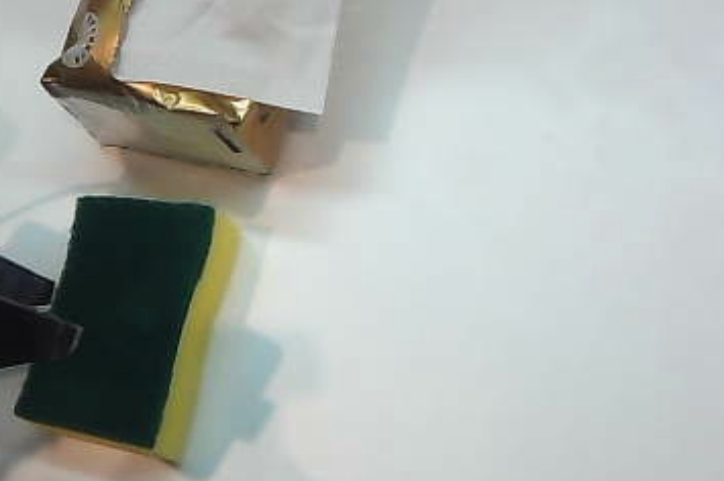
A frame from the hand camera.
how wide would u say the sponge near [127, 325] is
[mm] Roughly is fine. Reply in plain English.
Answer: The sponge near [127, 325] has a width of 71 mm.
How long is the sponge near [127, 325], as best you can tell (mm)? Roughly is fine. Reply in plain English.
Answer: The longest visible dimension of the sponge near [127, 325] is 102 mm.
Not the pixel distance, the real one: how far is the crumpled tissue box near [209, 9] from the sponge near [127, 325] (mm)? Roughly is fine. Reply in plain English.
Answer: The Euclidean distance from the crumpled tissue box near [209, 9] to the sponge near [127, 325] measures 131 mm.
